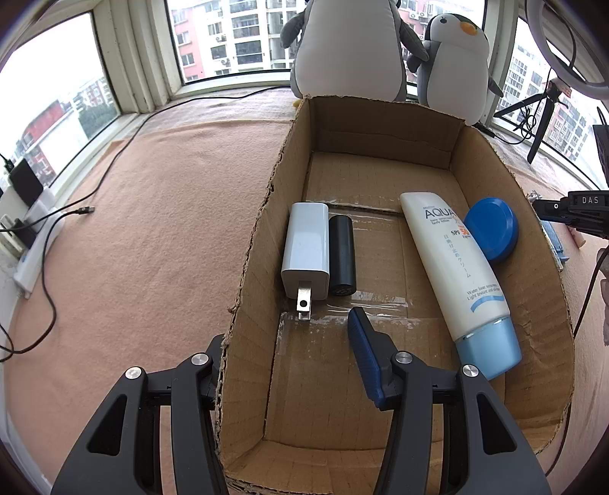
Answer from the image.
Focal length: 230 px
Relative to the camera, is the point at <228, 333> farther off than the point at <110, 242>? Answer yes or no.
No

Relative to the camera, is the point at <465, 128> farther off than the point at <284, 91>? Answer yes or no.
No

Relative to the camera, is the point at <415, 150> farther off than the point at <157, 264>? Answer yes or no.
Yes

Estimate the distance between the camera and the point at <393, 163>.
21.0 cm

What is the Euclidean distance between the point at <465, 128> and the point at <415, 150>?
6.2 cm

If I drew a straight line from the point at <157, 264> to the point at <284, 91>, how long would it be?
37.2 cm

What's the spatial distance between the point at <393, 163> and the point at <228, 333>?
21.7 cm

